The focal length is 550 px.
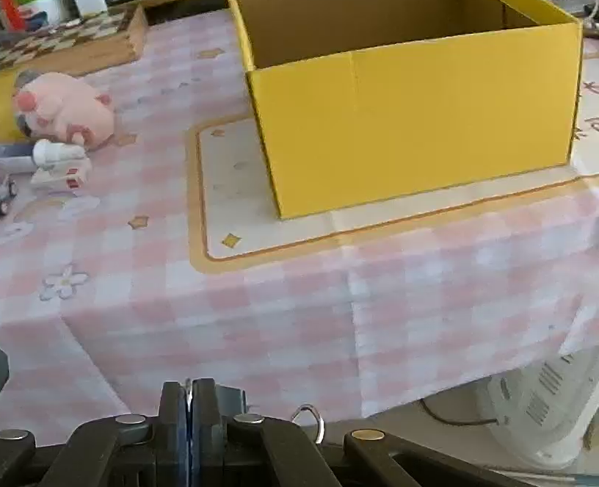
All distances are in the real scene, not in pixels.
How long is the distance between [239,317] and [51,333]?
0.456ft

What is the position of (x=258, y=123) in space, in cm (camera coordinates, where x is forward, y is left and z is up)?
(34.1, 2.4, 7.5)

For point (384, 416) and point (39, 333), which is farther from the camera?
point (384, 416)

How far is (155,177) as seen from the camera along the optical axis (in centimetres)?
46.4

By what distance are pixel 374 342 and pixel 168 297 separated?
15.7 centimetres

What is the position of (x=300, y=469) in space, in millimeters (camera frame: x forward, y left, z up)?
(75, -1, -33)

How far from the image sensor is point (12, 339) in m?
0.364

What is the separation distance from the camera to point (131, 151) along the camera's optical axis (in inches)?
19.82

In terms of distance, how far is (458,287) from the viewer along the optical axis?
379mm

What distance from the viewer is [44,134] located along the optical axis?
50.4 centimetres

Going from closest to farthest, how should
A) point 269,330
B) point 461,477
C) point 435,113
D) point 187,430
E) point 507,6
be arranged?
point 461,477 → point 187,430 → point 435,113 → point 269,330 → point 507,6

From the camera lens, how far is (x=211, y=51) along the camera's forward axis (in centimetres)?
66.4

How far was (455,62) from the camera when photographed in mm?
330

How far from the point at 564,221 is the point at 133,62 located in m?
0.569

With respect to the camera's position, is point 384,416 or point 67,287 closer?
point 67,287

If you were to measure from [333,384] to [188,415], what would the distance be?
13.74 inches

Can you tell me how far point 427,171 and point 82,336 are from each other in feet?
0.902

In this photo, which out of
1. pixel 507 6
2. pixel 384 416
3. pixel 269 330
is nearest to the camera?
pixel 269 330

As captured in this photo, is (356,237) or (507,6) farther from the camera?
(507,6)

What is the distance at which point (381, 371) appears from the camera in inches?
17.04

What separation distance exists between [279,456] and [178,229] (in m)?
0.340

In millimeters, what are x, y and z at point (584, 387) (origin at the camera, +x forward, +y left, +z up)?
(741, -447, -210)

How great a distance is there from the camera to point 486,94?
349 mm
